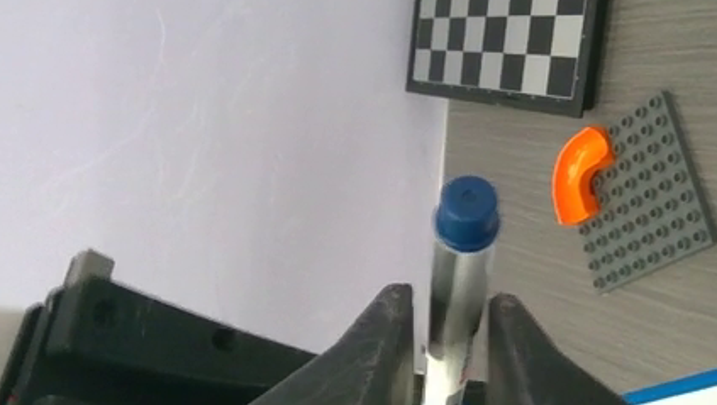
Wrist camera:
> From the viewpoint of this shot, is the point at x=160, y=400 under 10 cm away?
no
